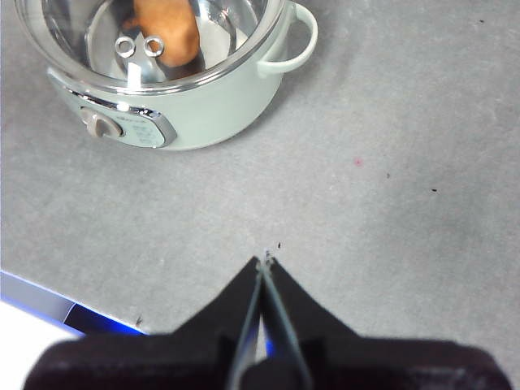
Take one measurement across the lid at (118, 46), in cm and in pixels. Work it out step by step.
Physical size ≈ 17.8 cm
Endpoints: (38, 46), (257, 46)
Size in the image = 257 − 38 = 219 px
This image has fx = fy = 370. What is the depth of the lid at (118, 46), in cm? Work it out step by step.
Depth = focal length × physical size / size in the image = 370 × 17.8 / 219 = 30.1 cm
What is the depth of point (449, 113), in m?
0.44
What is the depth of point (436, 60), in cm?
46.2
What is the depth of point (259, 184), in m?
0.42
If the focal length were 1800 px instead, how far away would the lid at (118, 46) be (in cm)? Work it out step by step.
Depth = focal length × physical size / size in the image = 1800 × 17.8 / 219 = 146.3 cm
